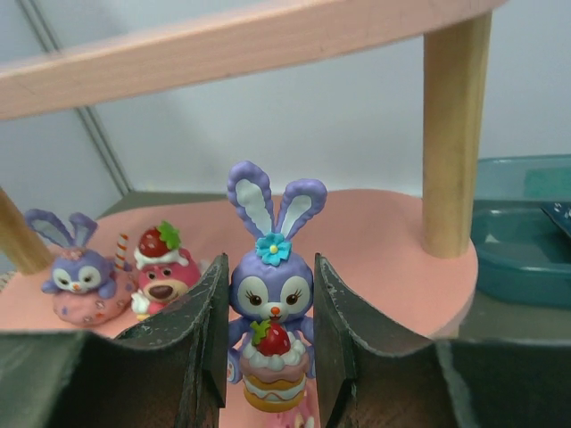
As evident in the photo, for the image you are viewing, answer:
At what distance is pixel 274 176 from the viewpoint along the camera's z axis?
0.783 m

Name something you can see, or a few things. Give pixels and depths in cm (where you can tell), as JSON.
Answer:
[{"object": "pale peg post", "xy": [455, 134], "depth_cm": 18.7}, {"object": "purple bunny figurine", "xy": [270, 308]}]

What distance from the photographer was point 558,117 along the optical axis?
523mm

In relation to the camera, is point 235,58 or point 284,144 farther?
point 284,144

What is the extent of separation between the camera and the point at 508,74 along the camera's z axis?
513 millimetres

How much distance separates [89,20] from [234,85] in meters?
0.332

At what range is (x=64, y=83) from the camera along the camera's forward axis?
124mm

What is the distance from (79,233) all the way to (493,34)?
575 mm

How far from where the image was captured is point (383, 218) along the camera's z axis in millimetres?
284

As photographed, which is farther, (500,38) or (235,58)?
(500,38)

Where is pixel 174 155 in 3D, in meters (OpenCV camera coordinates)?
(-0.268, -0.149, 0.844)

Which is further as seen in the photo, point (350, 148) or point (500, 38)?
point (350, 148)

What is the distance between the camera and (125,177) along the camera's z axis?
37.15 inches

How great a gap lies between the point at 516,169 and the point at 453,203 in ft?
1.385

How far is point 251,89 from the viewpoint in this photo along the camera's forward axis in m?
0.678

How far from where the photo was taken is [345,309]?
8.8 centimetres

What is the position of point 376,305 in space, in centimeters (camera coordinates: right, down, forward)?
(5.6, 5.4, 21.4)

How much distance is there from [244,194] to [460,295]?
155 millimetres
